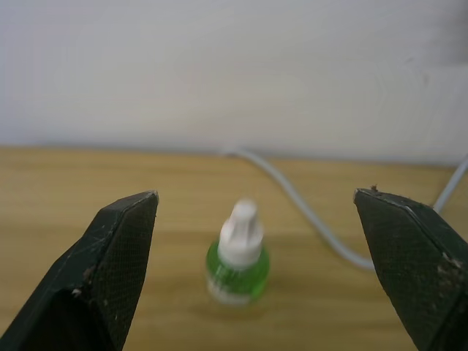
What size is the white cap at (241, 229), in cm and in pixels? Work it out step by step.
Physical span ≈ 4.1 cm
Opposite edges: (239, 267), (243, 200)
Span in pixels = √((243 − 239)² + (267 − 200)²) = 67 px
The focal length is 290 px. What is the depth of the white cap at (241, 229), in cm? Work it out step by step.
Distance from the camera = focal length × physical span ÷ span in pixels = 290 × 4.1 ÷ 67 = 17.7 cm
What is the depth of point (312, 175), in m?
0.30
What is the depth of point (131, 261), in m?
0.07
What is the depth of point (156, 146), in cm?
32.0
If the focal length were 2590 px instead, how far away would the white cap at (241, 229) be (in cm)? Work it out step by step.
Distance from the camera = focal length × physical span ÷ span in pixels = 2590 × 4.1 ÷ 67 = 158.5 cm
